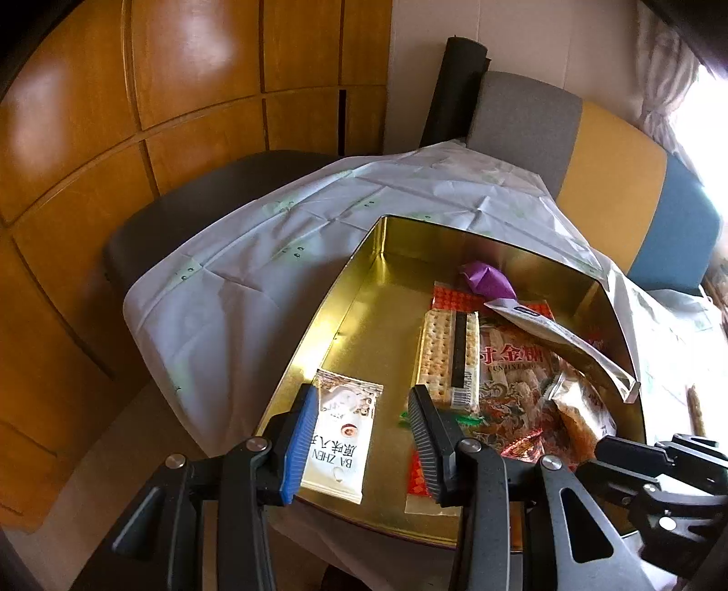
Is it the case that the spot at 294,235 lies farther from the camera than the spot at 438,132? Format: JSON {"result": false}
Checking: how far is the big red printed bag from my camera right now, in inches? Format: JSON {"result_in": 7.6}
